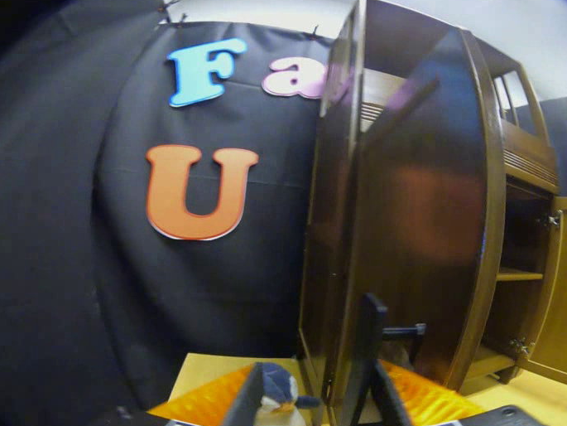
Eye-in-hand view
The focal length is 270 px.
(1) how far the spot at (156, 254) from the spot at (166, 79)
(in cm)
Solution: approx. 58.5 cm
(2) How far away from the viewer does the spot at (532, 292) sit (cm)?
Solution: approx. 40.1 cm
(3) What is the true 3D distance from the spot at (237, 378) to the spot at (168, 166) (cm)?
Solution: approx. 66.4 cm
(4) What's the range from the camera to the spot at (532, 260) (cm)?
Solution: approx. 42.7 cm
